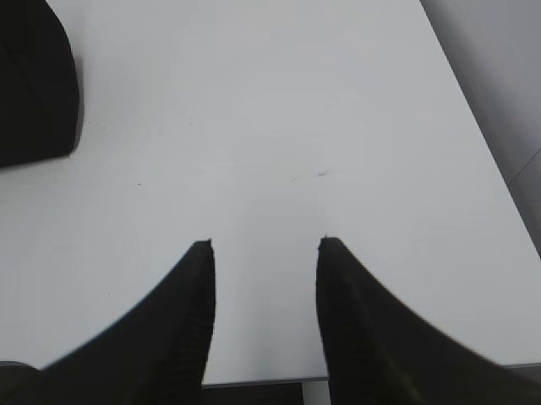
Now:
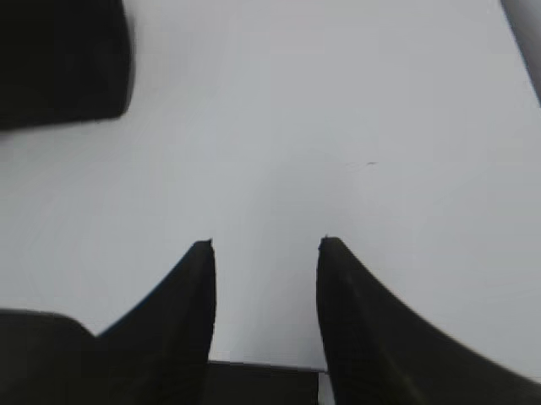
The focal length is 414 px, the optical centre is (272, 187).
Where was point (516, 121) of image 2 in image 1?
[445, 121]
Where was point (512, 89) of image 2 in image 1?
[438, 92]
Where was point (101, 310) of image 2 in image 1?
[57, 348]
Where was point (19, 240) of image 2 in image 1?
out of view
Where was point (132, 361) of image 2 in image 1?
on the gripper
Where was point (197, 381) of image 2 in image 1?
on the gripper
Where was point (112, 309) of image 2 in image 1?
[69, 345]
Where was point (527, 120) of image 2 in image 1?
[455, 118]
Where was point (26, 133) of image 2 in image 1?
out of view
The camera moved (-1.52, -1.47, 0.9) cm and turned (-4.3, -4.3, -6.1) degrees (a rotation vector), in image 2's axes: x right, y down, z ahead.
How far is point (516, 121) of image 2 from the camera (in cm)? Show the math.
Match in image 1: (445, 121)
Lens distortion: small
Corrected for the turn = (445, 121) rotated by (4.3, 4.3, 6.1) degrees = (494, 107)
Disparity in x = 494 - 516 = -22 px
Pixels from centre = 494 - 272 = 222 px
Depth = (focal length * move right - pixels from centre * move ahead) / disparity = (414 * (-1.52) - 222 * 0.9) / (-22) = (-629.28 - 199.8) / (-22) = -829.08 / (-22) = 37.7 cm
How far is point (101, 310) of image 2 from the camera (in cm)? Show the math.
Match in image 1: (57, 348)
Lens distortion: small
Corrected for the turn = (57, 348) rotated by (4.3, 4.3, 6.1) degrees = (86, 288)
Disparity in y = 288 - 310 = -22 px
Pixels from centre = 288 - 187 = 101 px
Depth = (focal length * move down - pixels from centre * move ahead) / disparity = (414 * (-1.47) - 101 * 0.9) / (-22) = (-608.58 - 90.9) / (-22) = -699.48 / (-22) = 31.8 cm
